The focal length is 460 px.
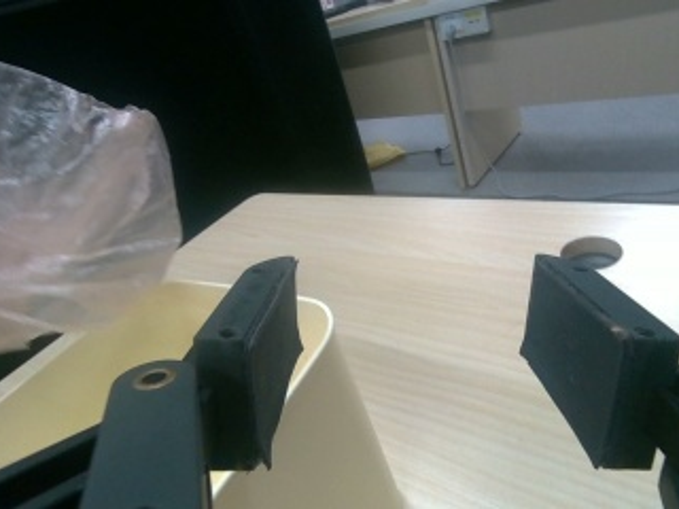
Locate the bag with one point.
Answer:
(28,200)

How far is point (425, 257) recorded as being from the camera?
0.468 metres

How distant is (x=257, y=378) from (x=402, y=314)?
33.9 cm

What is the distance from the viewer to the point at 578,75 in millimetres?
1414

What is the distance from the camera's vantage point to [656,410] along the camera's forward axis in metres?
0.065

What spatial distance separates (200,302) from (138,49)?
113.5 centimetres

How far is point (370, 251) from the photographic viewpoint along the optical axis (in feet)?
1.685

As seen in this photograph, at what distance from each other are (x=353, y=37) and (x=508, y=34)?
589 mm

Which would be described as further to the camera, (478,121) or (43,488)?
(478,121)

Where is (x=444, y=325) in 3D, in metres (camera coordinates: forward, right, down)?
(0.380, 0.088, 0.059)

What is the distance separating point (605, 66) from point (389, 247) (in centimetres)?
127.4

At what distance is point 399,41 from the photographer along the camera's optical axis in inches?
65.55

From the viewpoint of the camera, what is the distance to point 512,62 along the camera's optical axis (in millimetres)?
1502

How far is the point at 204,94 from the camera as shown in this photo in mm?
1308

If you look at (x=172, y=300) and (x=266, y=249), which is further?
(x=266, y=249)

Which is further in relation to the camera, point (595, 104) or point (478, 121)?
point (595, 104)

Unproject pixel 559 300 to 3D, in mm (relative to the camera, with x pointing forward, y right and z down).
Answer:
(84, 41, 9)

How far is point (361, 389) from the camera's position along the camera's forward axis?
35.4 centimetres
